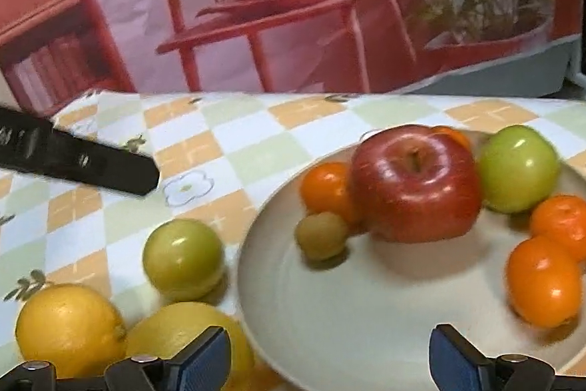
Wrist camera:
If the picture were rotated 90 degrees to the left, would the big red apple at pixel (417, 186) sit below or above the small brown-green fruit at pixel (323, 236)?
above

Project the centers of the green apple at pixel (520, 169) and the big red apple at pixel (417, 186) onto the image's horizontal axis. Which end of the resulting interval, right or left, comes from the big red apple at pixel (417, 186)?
left

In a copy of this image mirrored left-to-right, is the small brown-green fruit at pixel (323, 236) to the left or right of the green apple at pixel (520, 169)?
right

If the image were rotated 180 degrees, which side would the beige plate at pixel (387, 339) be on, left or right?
left

